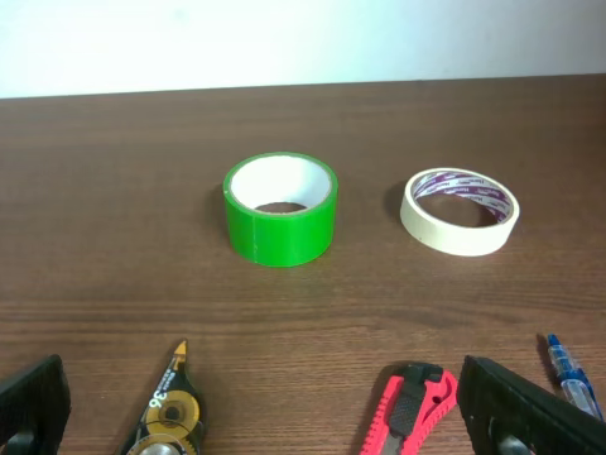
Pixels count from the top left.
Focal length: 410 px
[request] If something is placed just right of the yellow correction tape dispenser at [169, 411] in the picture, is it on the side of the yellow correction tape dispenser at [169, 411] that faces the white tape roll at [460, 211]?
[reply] yes
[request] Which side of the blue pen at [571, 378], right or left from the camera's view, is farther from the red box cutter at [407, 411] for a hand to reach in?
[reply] right
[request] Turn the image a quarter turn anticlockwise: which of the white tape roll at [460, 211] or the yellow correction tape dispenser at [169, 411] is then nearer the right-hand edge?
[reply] the yellow correction tape dispenser
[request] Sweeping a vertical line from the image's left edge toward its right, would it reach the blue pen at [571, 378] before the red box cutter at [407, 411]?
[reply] no
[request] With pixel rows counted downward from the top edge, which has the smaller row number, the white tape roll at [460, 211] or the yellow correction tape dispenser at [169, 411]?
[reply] the white tape roll
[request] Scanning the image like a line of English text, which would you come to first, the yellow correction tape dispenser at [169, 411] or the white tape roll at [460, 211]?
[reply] the yellow correction tape dispenser
